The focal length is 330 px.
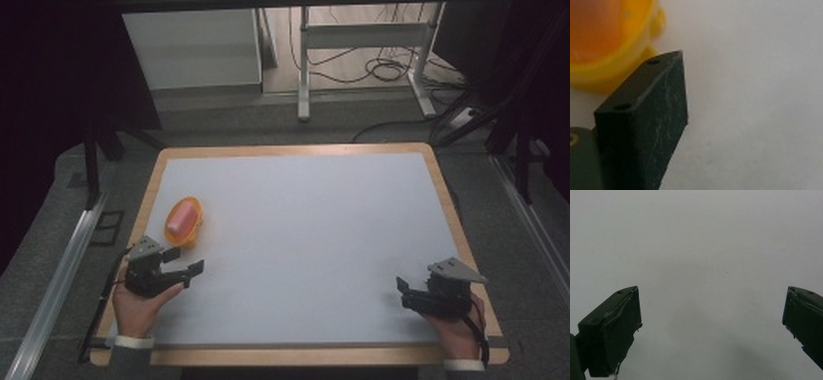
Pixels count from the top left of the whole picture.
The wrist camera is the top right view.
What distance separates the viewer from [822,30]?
202 millimetres

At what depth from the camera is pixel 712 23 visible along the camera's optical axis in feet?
0.672

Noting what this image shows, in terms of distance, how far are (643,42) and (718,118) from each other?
56 mm

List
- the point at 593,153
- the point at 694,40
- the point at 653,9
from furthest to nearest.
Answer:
1. the point at 694,40
2. the point at 653,9
3. the point at 593,153

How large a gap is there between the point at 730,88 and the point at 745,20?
0.054 meters

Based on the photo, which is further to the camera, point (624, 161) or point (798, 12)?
point (798, 12)

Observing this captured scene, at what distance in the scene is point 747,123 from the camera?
167mm

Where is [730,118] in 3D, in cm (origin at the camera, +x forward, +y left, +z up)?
(16.9, -1.8, -1.2)

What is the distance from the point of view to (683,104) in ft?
0.386

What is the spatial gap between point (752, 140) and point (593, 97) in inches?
3.24

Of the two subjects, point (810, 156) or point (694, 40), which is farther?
point (694, 40)

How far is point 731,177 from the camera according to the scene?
0.499 feet

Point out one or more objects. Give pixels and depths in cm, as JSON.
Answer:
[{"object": "yellow bowl", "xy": [611, 64], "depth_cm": 12.9}]

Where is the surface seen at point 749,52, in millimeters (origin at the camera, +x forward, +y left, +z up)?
(192, -32, 26)

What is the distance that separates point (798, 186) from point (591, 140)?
10.4 cm

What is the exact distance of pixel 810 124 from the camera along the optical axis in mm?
166

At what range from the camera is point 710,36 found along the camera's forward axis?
19.8 cm

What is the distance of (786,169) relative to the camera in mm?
153
